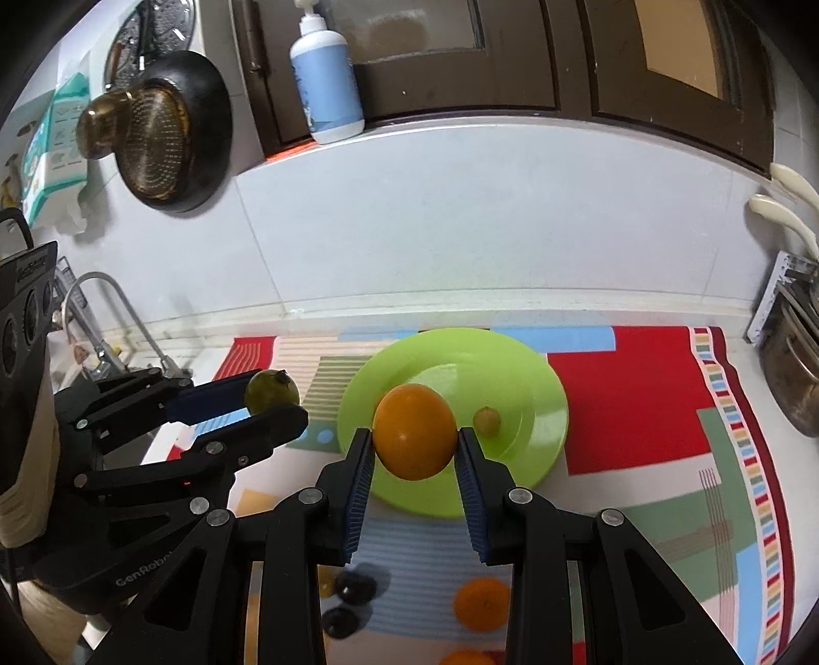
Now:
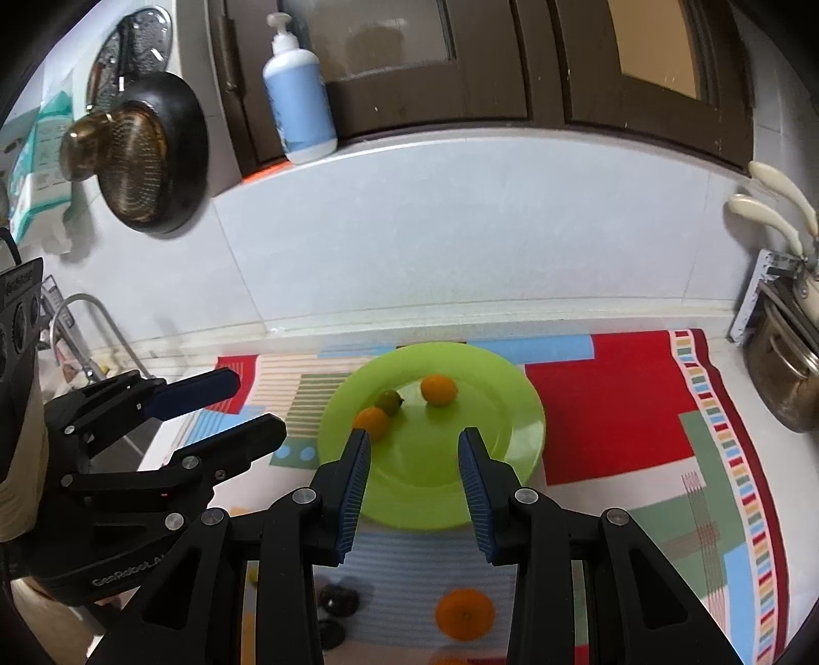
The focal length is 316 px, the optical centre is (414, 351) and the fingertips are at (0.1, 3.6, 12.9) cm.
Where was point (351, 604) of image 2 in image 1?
[367, 591]
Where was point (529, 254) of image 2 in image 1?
[554, 243]
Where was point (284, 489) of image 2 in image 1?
[302, 475]
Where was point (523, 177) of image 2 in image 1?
[551, 165]
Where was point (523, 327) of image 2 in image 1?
[546, 316]
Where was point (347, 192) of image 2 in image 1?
[374, 173]
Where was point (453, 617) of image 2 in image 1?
[472, 606]
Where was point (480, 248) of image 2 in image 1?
[507, 235]
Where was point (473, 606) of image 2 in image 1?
[493, 596]
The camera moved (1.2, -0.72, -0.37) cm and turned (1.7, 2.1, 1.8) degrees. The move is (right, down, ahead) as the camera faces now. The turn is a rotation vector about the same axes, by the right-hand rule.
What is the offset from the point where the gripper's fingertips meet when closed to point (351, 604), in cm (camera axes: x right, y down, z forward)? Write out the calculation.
Same point in image 1: (367, 591)
Lens distortion: too large to triangulate
Depth by eye ≈ 17.0 cm
Right of the camera ≈ -4.5 cm
Down from the camera ≈ 18.2 cm
Offset = (right, down, depth) - fingertips = (-4.5, 18.2, 17.0) - (0.1, 3.6, 12.9) = (-4.6, 14.6, 4.1) cm
Between the fingers? no
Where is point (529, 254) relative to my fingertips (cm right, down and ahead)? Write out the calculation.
Same point in image 1: (554, 243)
Lens distortion: too large to triangulate
Depth by eye ≈ 30.9 cm
Right of the camera ≈ 12.2 cm
Down from the camera ≈ -10.4 cm
Offset = (right, down, depth) - fingertips = (12.2, -10.4, 30.9) - (0.1, 3.6, 12.9) = (12.1, -14.0, 18.0) cm
Between the fingers? no
